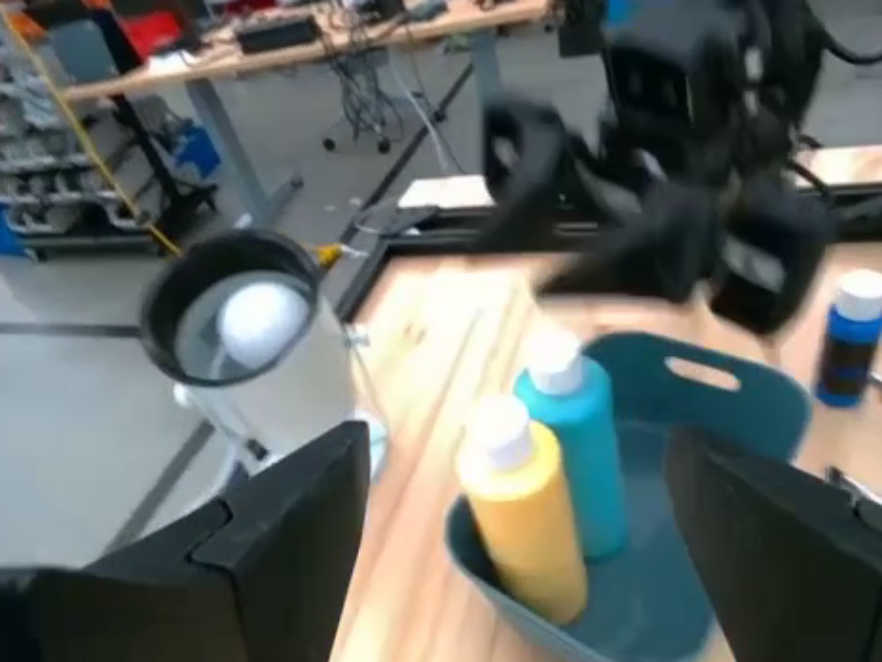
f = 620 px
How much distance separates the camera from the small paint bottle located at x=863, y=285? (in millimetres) 381 mm
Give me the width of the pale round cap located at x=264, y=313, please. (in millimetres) 55 mm
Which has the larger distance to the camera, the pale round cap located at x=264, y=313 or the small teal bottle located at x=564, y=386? the pale round cap
